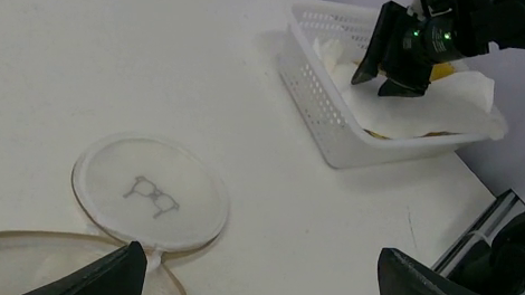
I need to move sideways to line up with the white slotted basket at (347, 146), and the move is 9 centimetres to the right.
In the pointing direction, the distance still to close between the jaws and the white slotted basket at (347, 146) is 33 centimetres.
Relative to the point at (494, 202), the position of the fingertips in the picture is lower.
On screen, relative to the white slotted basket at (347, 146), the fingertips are lower.
